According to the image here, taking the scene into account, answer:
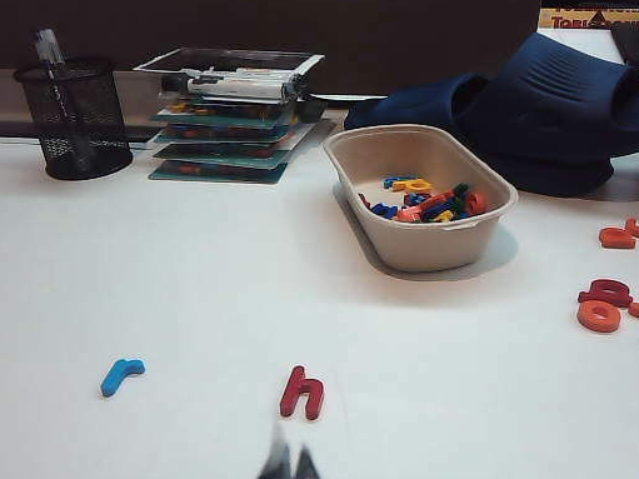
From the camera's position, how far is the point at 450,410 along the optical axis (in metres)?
0.290

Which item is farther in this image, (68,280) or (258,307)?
(68,280)

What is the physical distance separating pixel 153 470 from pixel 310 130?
0.463 metres

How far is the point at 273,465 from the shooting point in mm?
269

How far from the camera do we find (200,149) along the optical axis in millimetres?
574

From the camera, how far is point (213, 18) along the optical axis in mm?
682

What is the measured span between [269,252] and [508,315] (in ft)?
0.593

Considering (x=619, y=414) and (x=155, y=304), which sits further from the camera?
(x=155, y=304)

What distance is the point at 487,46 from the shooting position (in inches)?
25.34

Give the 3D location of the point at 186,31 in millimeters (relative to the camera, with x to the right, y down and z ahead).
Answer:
(-159, -250, 697)

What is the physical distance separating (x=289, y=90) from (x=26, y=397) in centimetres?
36.9

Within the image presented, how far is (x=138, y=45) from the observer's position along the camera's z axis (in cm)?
71.6

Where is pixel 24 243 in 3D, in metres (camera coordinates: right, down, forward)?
(-0.234, 0.003, 0.465)

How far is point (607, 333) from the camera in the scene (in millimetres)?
334

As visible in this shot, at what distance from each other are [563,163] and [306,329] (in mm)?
274

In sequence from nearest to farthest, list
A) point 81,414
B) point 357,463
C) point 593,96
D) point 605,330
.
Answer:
1. point 357,463
2. point 81,414
3. point 605,330
4. point 593,96

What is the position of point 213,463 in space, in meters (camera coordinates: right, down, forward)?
(-0.050, 0.106, 0.272)

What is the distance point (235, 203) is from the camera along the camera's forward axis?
20.09 inches

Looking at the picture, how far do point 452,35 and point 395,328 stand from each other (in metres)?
0.424

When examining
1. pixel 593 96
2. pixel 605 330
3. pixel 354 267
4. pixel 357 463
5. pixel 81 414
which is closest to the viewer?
pixel 357 463

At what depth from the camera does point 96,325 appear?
368mm

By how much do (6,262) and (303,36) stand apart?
0.408 meters

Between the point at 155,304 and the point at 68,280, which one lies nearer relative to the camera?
the point at 155,304
